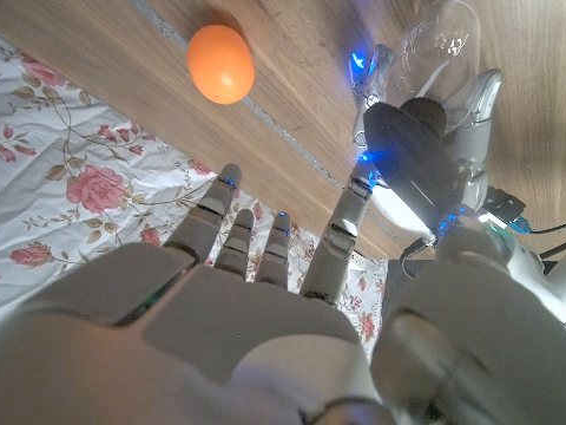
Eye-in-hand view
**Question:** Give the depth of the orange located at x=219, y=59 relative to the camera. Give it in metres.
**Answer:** 0.276 m

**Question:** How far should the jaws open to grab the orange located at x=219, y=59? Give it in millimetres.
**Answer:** 69 mm

